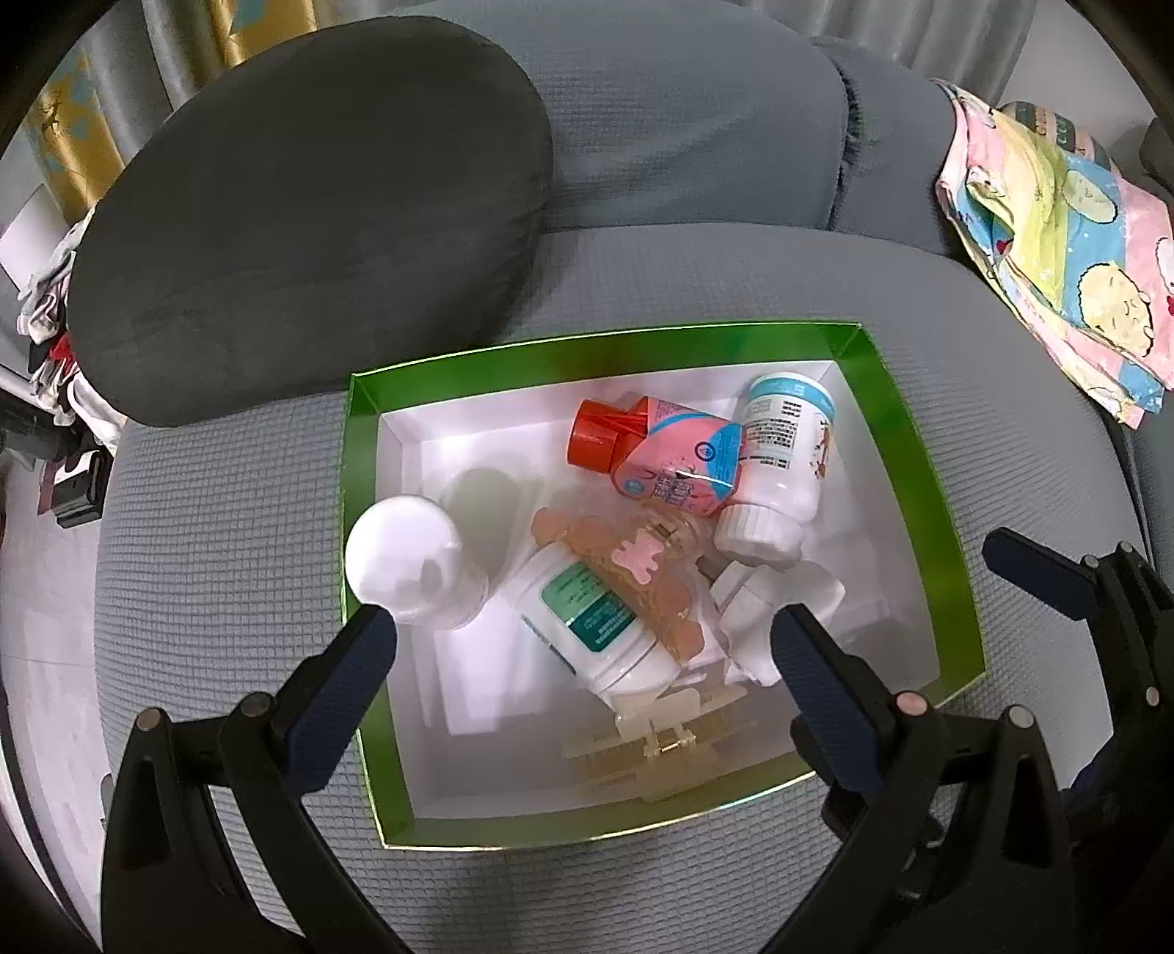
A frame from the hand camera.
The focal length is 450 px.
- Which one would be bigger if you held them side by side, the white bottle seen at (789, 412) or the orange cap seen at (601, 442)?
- The white bottle
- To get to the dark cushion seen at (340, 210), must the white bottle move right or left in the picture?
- Left
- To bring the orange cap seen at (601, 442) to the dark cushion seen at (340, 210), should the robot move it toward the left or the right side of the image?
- Left
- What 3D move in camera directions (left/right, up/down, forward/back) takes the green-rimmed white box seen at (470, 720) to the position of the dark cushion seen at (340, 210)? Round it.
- Left 8 cm; up 26 cm; back 1 cm
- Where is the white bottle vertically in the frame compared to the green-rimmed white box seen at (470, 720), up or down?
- Up
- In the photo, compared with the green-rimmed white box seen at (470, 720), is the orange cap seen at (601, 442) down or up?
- Up
